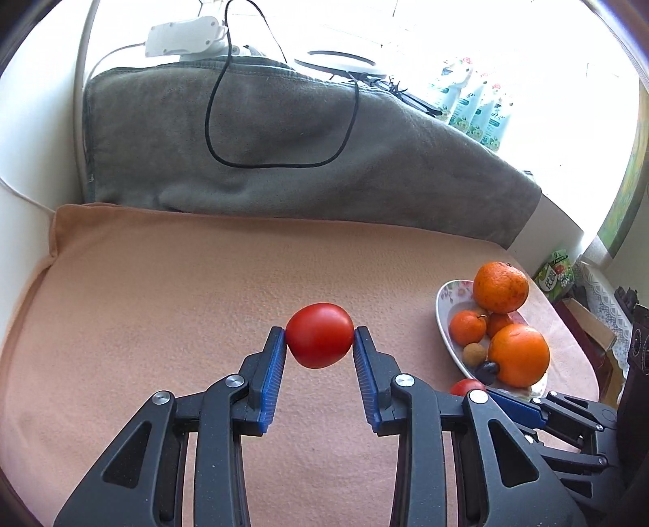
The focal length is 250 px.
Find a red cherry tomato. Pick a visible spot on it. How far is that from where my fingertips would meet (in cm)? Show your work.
Where the fingertips would meet: at (319, 334), depth ≈ 13.1 cm
Red cherry tomato: at (321, 330), depth ≈ 10.8 cm
Ahead = object depth - fingertip depth = 10.8 - 13.1 = -2.3 cm
Right of the fingertips ≈ 0.1 cm
Down from the fingertips ≈ -0.8 cm
Straight-line distance = sqrt(ahead^2 + right^2 + down^2) = sqrt((-2.3)^2 + 0.1^2 + (-0.8)^2) = 2.4 cm
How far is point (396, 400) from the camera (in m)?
0.073
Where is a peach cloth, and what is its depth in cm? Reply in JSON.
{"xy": [145, 303], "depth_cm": 18.2}
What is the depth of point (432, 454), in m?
0.046
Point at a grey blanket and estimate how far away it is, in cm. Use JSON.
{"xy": [409, 169], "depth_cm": 29.1}
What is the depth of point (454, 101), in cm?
39.1
